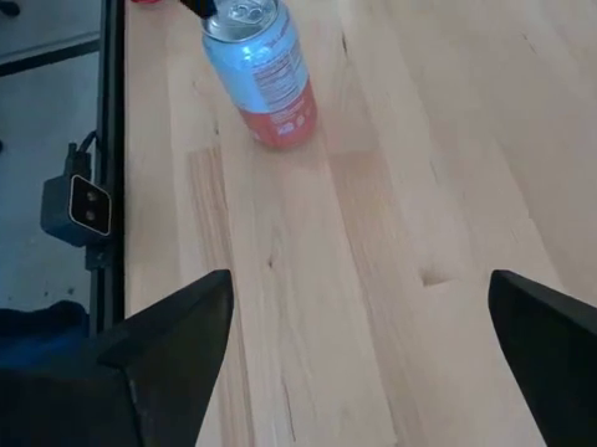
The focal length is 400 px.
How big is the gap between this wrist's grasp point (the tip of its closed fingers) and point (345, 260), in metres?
0.21

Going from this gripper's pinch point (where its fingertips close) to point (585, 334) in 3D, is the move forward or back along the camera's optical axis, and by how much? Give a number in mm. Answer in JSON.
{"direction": "back", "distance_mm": 38}

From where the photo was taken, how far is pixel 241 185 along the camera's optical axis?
36.1 cm

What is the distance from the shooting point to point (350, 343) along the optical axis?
0.954 feet

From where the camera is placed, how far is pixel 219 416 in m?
0.29

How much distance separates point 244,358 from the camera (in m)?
0.30

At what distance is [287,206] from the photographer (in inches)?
13.54

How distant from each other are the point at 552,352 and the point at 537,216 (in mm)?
257

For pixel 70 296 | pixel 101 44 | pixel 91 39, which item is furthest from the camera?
pixel 91 39

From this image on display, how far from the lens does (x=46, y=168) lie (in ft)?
4.88

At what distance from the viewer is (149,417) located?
6.7cm

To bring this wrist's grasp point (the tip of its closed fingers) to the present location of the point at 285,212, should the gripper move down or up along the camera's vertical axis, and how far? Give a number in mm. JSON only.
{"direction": "up", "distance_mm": 28}

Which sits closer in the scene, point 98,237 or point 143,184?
point 98,237

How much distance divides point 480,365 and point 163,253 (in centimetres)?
26.1

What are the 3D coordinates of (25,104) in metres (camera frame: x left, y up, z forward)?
(1.051, 0.459, 1.641)

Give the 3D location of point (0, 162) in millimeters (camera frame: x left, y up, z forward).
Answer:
(1075, 223, 1545)

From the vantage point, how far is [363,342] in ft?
0.95

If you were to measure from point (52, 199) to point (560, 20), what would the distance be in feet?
1.54

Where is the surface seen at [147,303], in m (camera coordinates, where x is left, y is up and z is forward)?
(0.121, -0.065, 0.336)

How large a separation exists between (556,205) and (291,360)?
0.23 m

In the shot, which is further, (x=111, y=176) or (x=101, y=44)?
(x=101, y=44)

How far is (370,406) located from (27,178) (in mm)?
1595

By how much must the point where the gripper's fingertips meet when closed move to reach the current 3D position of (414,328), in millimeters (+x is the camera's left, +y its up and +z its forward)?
(-65, -57, 177)

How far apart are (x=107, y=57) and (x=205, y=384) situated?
46.6 cm

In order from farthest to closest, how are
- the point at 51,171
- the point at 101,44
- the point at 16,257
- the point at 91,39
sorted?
the point at 91,39
the point at 51,171
the point at 16,257
the point at 101,44

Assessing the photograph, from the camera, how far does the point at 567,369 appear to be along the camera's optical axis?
0.07 m

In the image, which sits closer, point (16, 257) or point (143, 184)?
point (143, 184)
